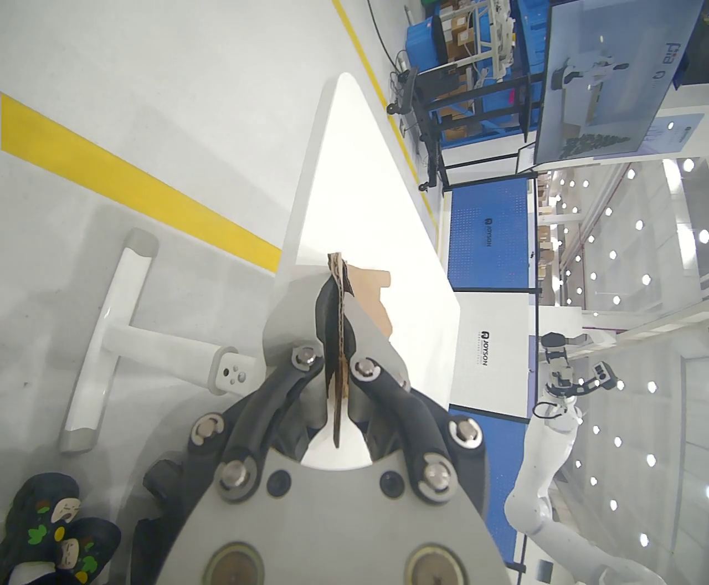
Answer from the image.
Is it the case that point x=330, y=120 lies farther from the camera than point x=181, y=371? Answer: No
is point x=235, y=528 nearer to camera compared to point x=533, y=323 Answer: Yes
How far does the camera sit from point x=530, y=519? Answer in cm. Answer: Roughly 67.2cm from the viewpoint.
